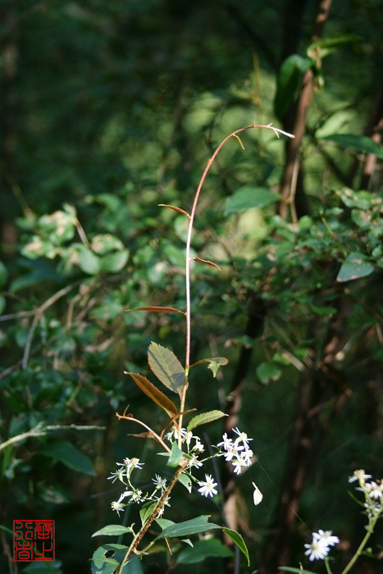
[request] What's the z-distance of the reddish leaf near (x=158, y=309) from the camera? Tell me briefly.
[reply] Relative to the camera, the reddish leaf near (x=158, y=309) sits at a depth of 85.1 centimeters.
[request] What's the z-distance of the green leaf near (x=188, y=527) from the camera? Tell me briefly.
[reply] Relative to the camera, the green leaf near (x=188, y=527) sits at a depth of 84.4 centimeters.
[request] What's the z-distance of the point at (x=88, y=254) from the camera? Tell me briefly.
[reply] Relative to the camera, the point at (x=88, y=254) sits at a depth of 125.0 centimeters.
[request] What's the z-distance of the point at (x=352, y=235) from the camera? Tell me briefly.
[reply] Relative to the camera, the point at (x=352, y=235) sits at a depth of 110.7 centimeters.
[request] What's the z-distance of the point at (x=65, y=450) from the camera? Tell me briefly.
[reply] Relative to the camera, the point at (x=65, y=450) sits at a depth of 114.6 centimeters.
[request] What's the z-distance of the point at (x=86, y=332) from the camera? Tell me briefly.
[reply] Relative to the camera, the point at (x=86, y=332) sits at a depth of 122.9 centimeters.
